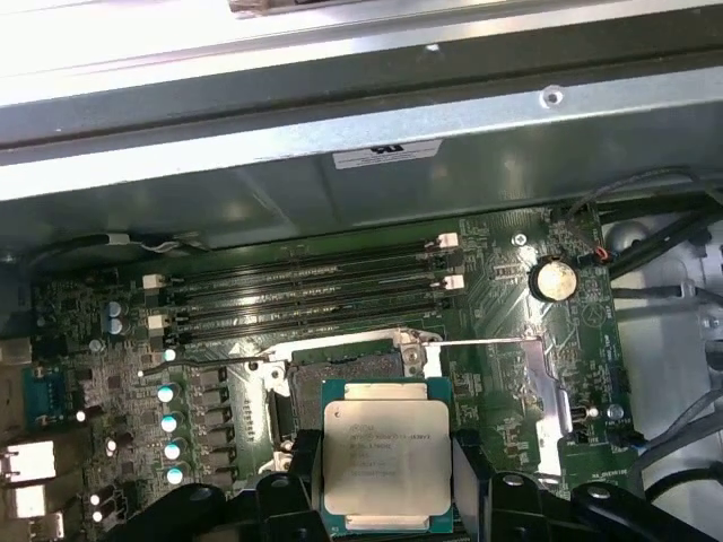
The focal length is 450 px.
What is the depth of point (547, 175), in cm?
17.7
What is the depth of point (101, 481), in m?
0.231
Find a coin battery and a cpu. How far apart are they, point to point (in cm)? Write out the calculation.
Coin battery: pixel (550, 277), depth ≈ 22.7 cm
Cpu: pixel (386, 453), depth ≈ 15.1 cm
Gap in the image plane ≈ 10.6 cm
Depth gap = 22.7 − 15.1 = 7.6 cm
Straight-line distance = √(gap in the image plane² + depth gap²) = √(10.6² + 7.6²) = 13.0 cm
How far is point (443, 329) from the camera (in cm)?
23.2
